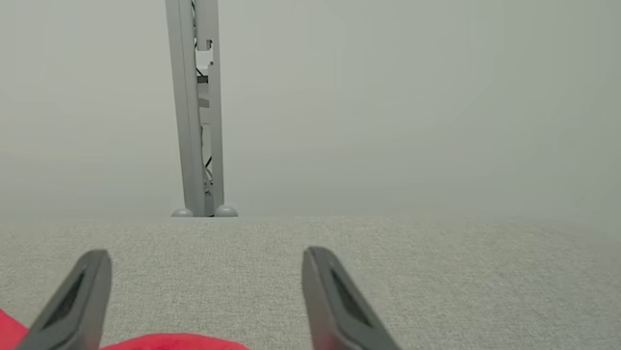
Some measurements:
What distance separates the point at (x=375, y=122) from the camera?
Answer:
Looks like 752 millimetres.
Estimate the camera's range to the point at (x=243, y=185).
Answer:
769 millimetres or so.
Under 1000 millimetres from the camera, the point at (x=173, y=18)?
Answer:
yes
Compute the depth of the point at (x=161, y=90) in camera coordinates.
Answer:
The camera is 688 millimetres from the point at (x=161, y=90).
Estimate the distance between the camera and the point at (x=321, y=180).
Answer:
Maybe 777 millimetres.
